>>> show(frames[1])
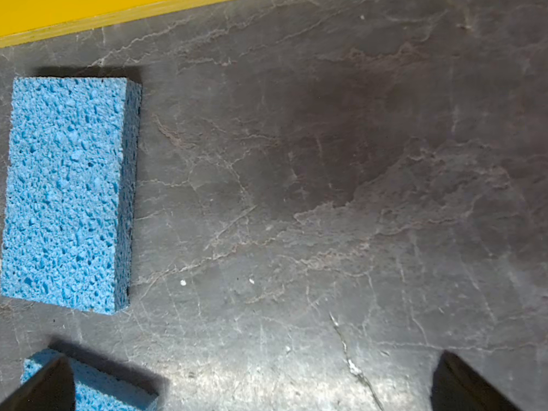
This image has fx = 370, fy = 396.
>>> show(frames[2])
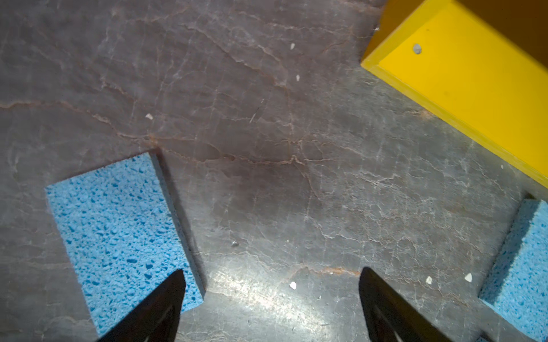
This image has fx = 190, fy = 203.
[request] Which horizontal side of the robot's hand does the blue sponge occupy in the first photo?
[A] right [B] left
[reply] B
